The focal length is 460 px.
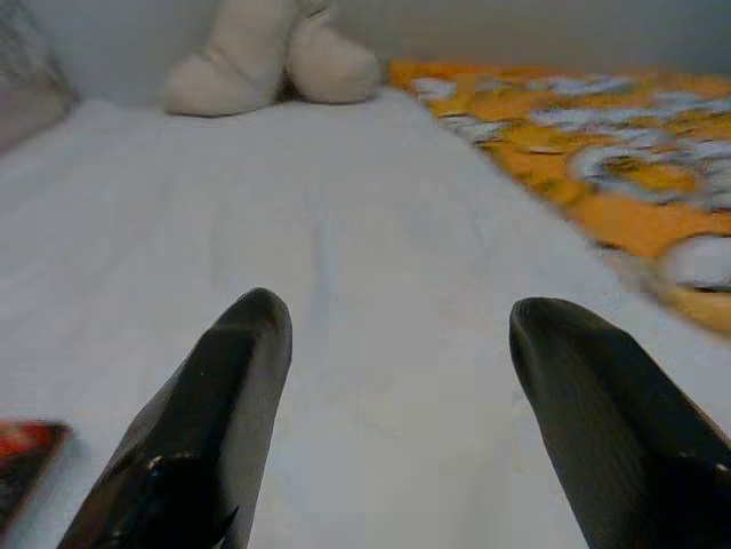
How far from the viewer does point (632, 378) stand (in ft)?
0.22

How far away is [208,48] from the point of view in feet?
3.10

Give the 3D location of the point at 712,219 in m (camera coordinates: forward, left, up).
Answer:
(0.452, -0.346, 0.056)

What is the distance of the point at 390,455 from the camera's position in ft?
0.84

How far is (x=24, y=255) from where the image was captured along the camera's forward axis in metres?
0.45

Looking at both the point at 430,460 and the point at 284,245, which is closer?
the point at 430,460

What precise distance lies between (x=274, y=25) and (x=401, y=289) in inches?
29.98

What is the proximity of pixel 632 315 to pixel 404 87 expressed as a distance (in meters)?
0.82

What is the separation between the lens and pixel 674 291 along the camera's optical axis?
0.36m

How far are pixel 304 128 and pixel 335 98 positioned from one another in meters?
0.19

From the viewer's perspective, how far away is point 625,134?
70.2cm

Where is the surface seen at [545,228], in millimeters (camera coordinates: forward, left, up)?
(478, -190, 48)

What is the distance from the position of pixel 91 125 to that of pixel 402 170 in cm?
61.5

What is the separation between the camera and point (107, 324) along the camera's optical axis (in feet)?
1.17

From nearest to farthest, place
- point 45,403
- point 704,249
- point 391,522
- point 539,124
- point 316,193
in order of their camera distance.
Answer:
point 391,522 < point 45,403 < point 704,249 < point 316,193 < point 539,124

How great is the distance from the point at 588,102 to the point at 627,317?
68.3 centimetres

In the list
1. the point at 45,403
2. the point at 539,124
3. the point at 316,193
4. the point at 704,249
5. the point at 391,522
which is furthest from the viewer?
the point at 539,124

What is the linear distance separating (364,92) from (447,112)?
0.662 feet

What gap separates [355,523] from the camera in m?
0.23

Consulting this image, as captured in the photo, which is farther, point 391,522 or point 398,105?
point 398,105

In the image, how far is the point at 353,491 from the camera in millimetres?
240

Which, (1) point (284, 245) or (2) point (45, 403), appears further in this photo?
(1) point (284, 245)

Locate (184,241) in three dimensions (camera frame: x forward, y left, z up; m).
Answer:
(0.472, 0.182, 0.034)
